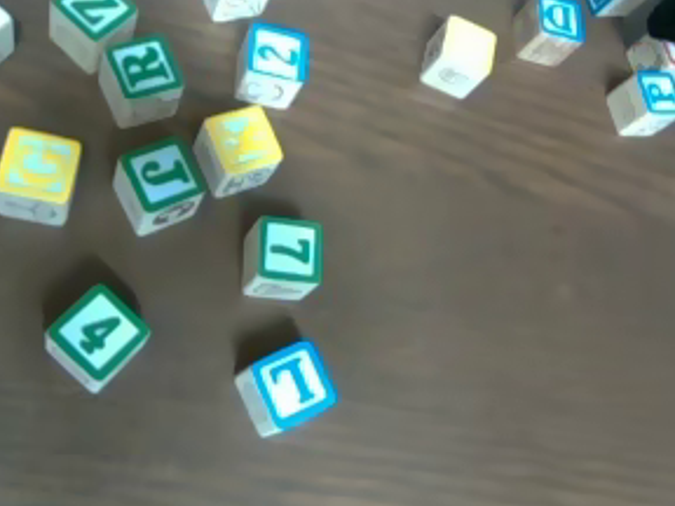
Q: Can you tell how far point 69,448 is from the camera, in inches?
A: 12.6 inches or so.
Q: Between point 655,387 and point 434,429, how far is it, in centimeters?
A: Just about 14.1 centimeters.
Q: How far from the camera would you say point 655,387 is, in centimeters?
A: Its depth is about 43.2 centimeters.
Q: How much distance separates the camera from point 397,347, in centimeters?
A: Around 38.6 centimeters.
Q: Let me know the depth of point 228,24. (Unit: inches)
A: I'd estimate 16.1 inches.
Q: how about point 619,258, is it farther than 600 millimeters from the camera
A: no
